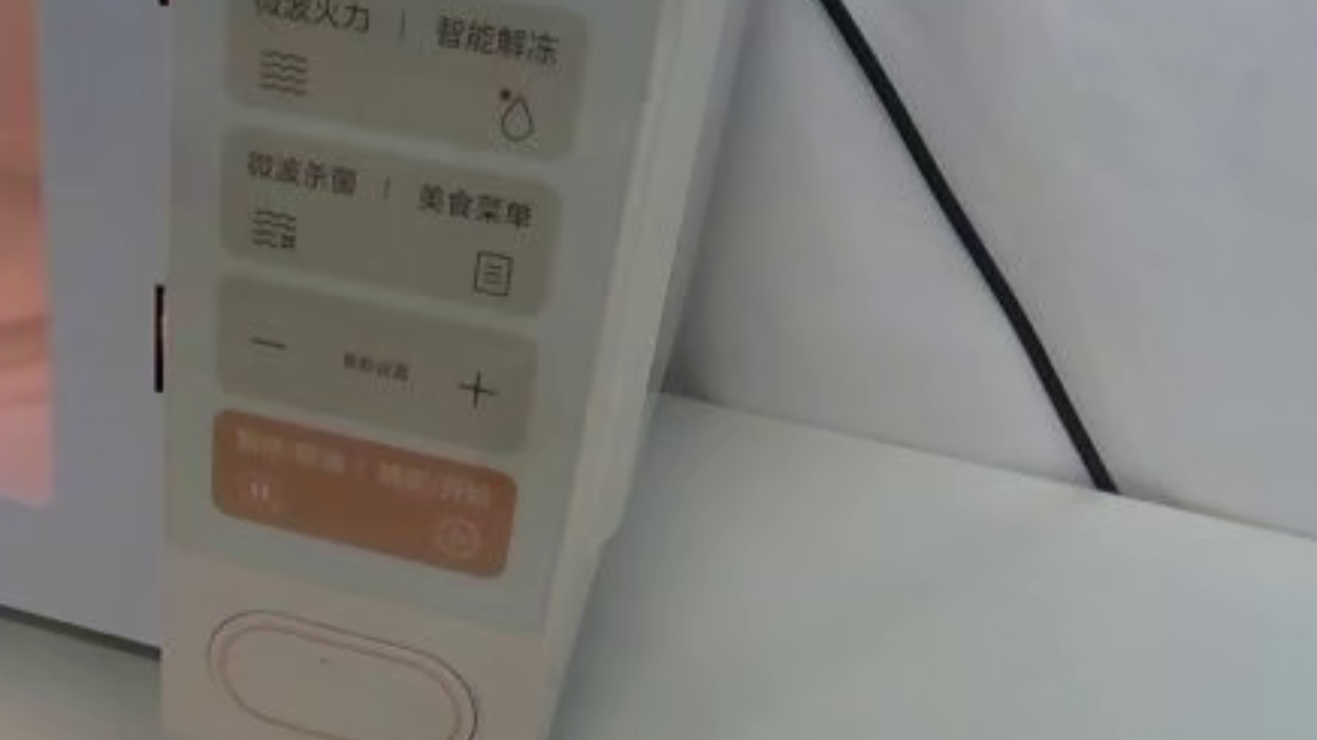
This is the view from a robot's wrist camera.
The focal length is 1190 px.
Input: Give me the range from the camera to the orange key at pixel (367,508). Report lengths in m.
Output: 0.224 m
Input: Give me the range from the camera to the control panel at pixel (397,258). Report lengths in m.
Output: 0.201 m
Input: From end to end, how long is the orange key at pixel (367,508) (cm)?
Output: 5.9 cm
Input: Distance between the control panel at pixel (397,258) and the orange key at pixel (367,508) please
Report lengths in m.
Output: 0.050 m
